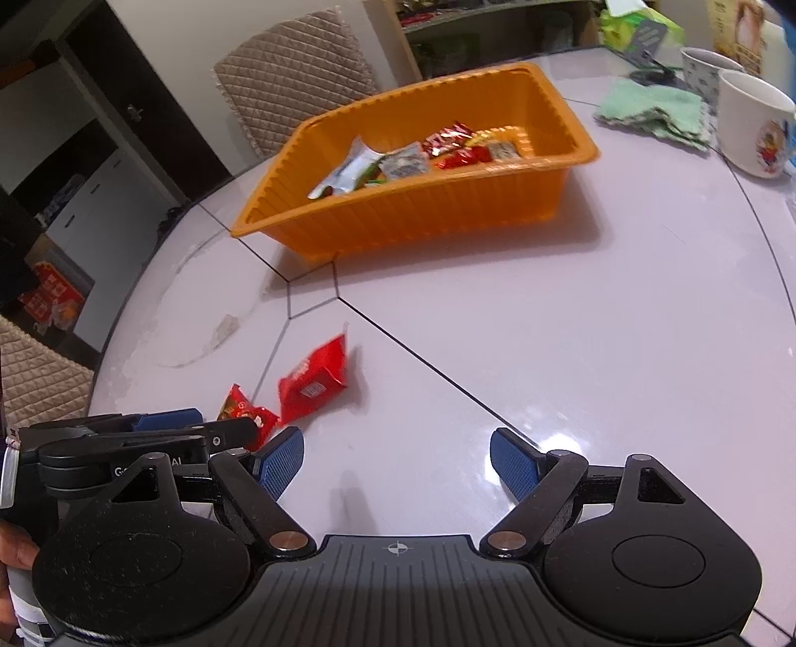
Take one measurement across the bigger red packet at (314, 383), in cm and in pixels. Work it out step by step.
True size: about 2.9 cm
Edge pixels: (300, 365), (329, 401)
Size in the image = sqrt((329 - 300)^2 + (401 - 365)^2) = 46 px
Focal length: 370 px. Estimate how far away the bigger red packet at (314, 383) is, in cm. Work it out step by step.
Distance from the camera = focal length * true size / size in the image = 370 * 2.9 / 46 = 23.3 cm
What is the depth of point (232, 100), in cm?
87.6
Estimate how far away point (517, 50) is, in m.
1.020
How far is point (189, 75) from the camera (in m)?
0.913
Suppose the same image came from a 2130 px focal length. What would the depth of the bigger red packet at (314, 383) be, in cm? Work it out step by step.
Distance from the camera = focal length * true size / size in the image = 2130 * 2.9 / 46 = 134.3 cm
